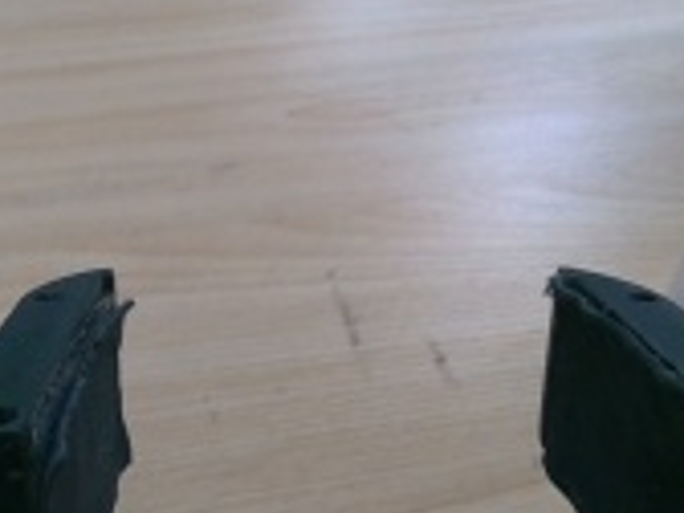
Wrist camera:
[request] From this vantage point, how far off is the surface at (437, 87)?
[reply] 343 mm.
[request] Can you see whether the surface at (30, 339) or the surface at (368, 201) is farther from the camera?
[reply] The surface at (368, 201).
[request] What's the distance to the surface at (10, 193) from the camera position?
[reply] 274 mm.
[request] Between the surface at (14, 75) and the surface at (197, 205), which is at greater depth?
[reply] The surface at (14, 75).
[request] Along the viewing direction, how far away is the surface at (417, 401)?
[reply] 232 mm.
